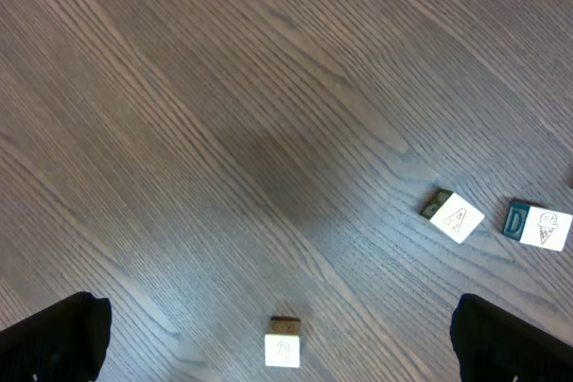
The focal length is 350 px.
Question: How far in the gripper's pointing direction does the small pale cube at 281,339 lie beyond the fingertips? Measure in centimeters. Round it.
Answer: 14 cm

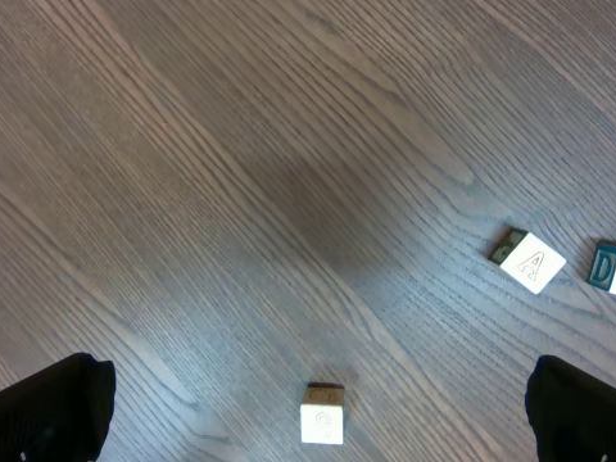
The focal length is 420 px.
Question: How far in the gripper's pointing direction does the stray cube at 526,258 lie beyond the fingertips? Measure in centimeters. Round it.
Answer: 17 cm

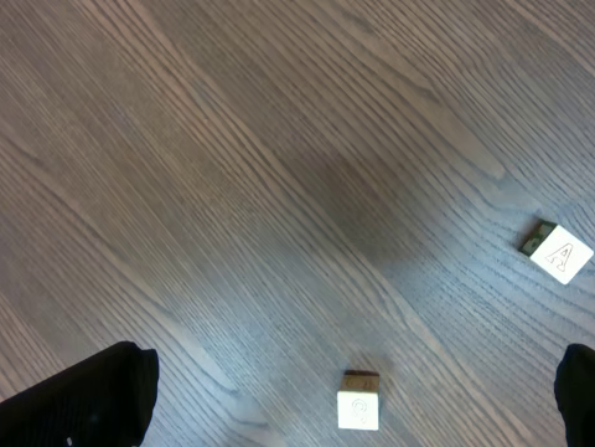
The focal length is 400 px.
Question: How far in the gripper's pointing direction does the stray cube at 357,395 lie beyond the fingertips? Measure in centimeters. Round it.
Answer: 14 cm

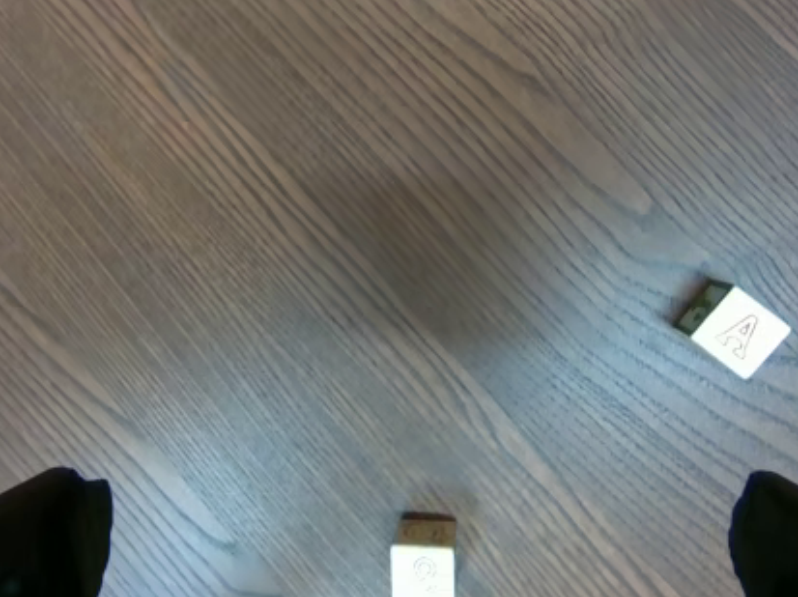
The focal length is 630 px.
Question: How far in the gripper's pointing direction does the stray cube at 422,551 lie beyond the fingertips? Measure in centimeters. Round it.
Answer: 14 cm

